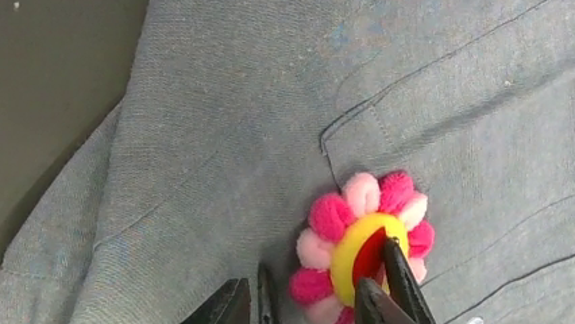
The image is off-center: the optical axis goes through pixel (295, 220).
Using the camera axes x right, y down, z forward, what are the x, y, z coordinates of the chest pocket in centimetres?
(8.1, -4.2, 21.6)
With x right, y down, z forward as the camera axes, give the position of the round plush flower brooch relative to the gripper's fingertips in centimetres.
(2.0, -1.8, 4.9)
